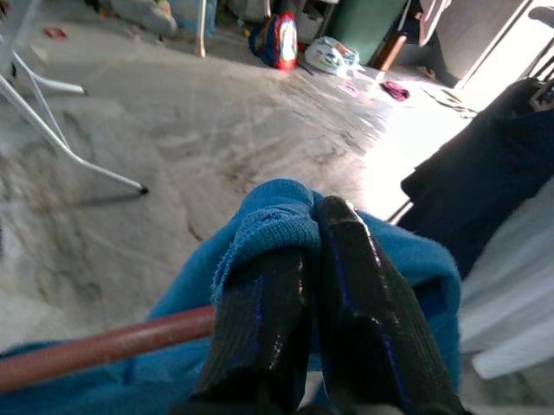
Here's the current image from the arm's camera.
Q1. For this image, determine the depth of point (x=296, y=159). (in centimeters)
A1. Its depth is about 146.1 centimeters.

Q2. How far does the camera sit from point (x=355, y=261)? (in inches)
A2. 2.5 inches from the camera.

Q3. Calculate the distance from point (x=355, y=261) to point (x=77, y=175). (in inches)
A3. approx 46.2 inches

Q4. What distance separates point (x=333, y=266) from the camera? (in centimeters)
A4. About 6.3 centimeters from the camera.

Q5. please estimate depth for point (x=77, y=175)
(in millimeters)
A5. It's about 1054 millimeters away.

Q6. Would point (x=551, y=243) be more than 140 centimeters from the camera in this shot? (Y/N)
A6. N.

